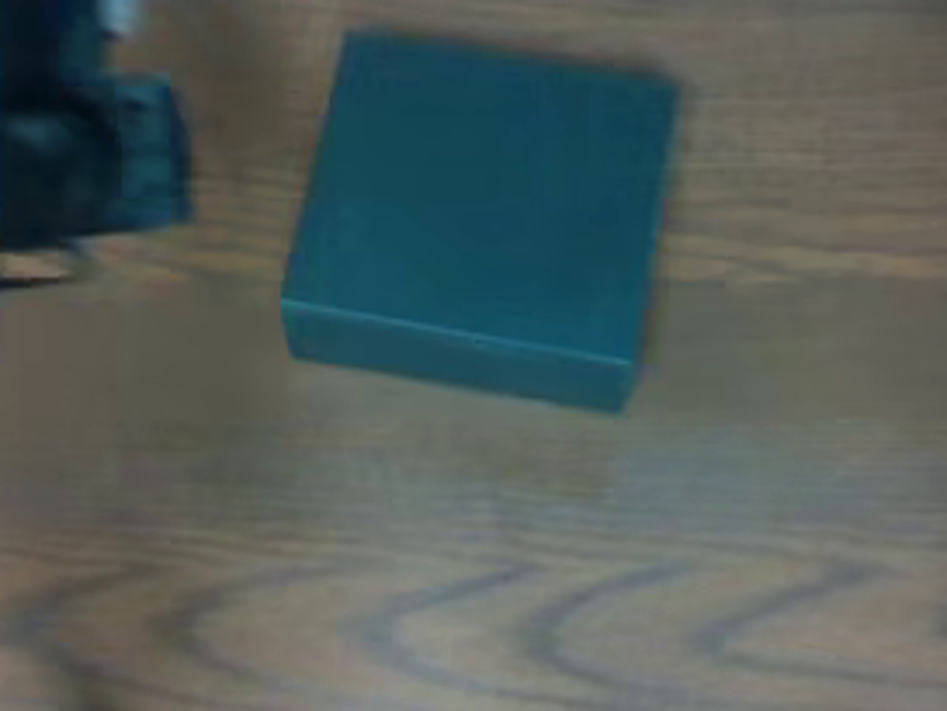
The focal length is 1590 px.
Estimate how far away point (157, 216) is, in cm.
68.8
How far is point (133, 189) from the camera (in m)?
0.69
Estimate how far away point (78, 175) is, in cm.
64.5
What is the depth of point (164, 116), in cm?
67.9
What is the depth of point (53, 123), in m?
0.64
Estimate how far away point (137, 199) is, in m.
0.69
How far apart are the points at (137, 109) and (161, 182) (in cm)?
3.3
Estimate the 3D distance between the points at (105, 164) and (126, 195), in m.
0.03
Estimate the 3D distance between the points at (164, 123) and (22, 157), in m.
0.12
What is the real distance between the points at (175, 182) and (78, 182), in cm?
4.9
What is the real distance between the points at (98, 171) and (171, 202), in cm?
3.6
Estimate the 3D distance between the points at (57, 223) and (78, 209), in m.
0.01
